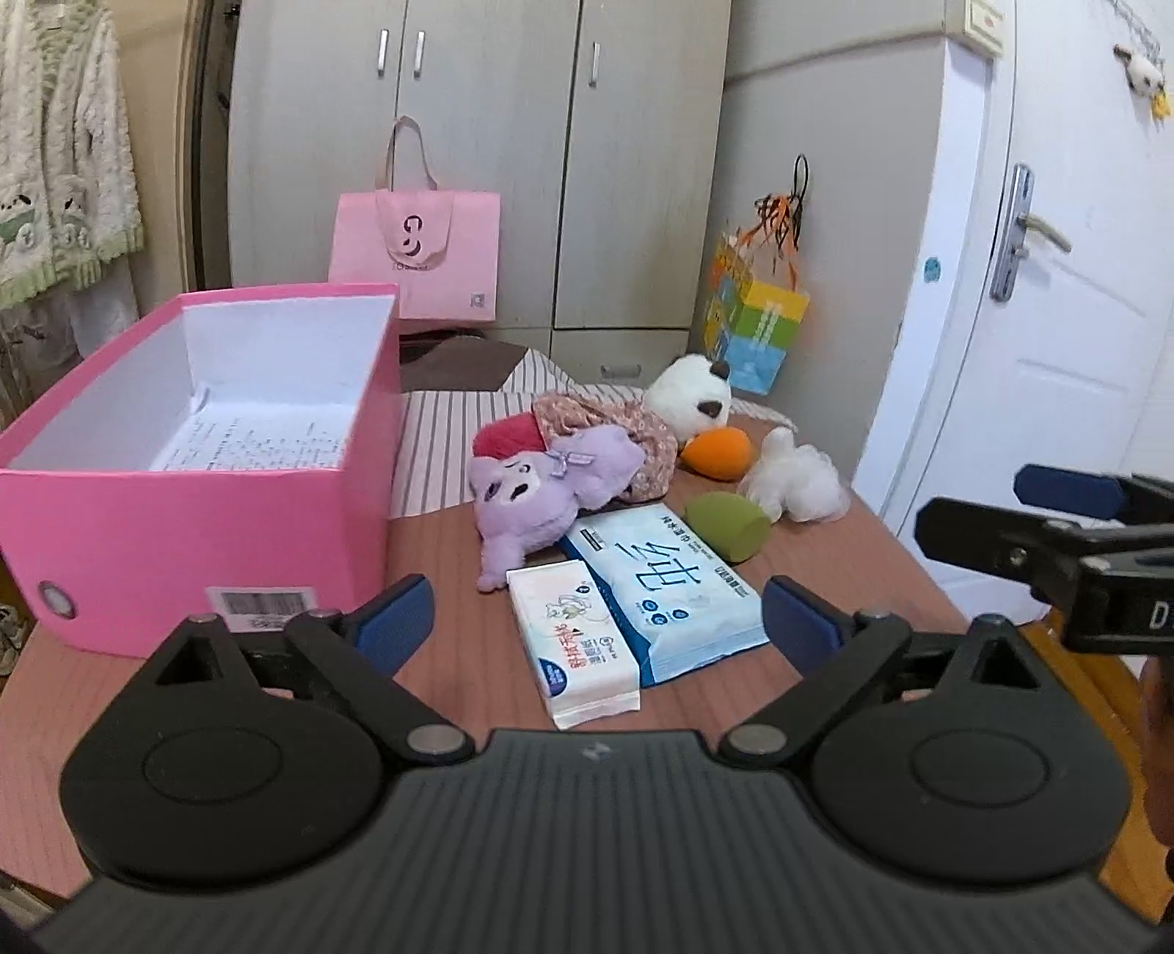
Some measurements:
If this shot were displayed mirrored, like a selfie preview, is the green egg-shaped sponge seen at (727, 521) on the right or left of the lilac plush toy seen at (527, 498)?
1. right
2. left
2
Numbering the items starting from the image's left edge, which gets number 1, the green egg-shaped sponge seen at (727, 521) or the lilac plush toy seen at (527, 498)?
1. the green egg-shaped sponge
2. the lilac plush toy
2
